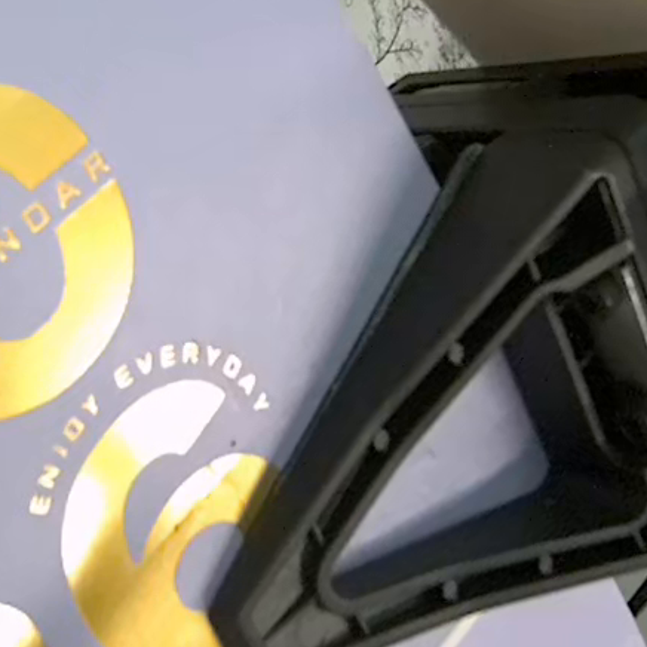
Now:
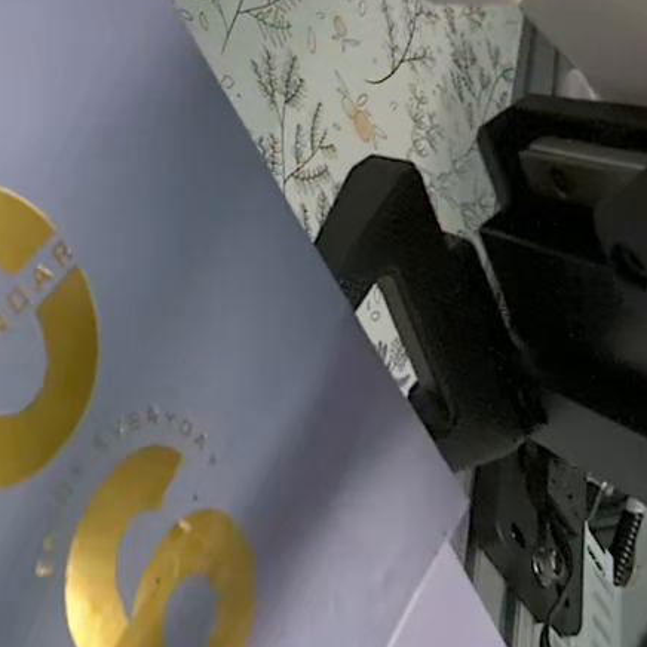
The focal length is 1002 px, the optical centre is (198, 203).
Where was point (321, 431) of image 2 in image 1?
moved
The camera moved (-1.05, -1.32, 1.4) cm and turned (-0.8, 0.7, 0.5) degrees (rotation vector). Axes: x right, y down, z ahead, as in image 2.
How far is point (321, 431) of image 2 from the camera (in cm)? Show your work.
Same point in image 1: it moved, so can't triangulate
Estimated depth ≈ 17.3 cm
